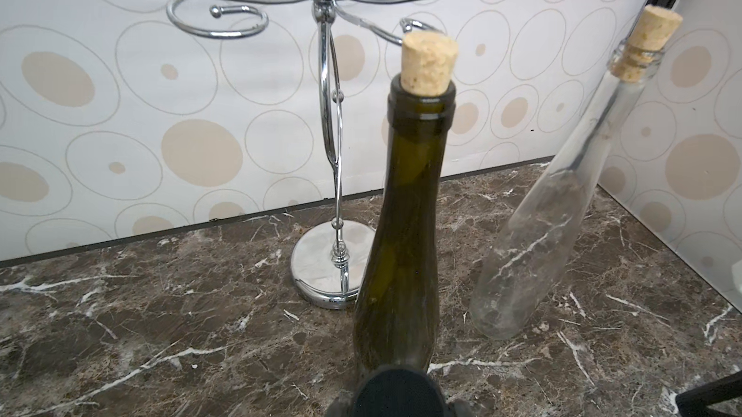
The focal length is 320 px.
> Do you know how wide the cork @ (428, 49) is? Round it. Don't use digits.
Two centimetres
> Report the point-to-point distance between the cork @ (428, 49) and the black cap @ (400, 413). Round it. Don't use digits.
Eleven centimetres
